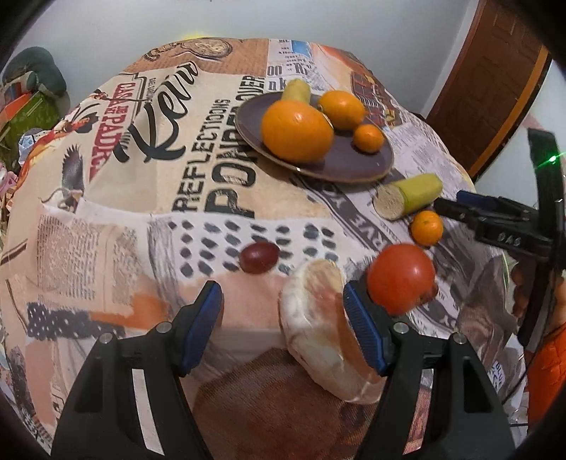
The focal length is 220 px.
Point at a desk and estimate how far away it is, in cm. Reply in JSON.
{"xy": [106, 211], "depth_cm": 14.3}
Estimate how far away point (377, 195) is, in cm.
19.3
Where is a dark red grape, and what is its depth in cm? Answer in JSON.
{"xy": [258, 257], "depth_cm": 14.1}
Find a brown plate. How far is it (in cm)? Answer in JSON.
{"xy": [354, 167], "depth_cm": 22.2}
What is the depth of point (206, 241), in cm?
15.1
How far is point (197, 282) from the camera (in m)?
0.133
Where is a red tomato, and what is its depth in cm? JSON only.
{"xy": [402, 278], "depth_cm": 11.5}
